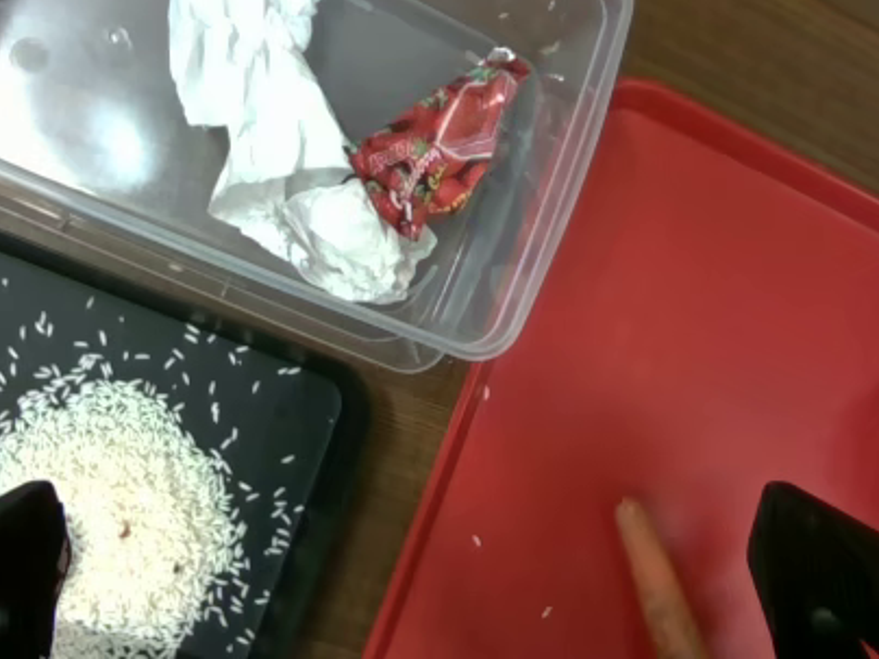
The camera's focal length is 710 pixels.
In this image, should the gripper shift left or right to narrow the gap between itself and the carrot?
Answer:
Right.
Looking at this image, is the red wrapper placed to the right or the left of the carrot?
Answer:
Left.
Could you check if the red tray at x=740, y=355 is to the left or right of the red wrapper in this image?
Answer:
Right.
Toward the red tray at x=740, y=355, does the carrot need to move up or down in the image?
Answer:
Up.
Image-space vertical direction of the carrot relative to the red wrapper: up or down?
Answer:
Down.
